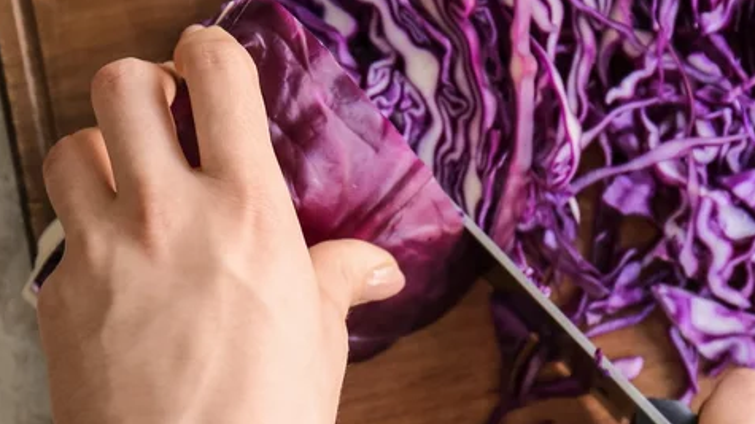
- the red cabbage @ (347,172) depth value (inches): 20.4
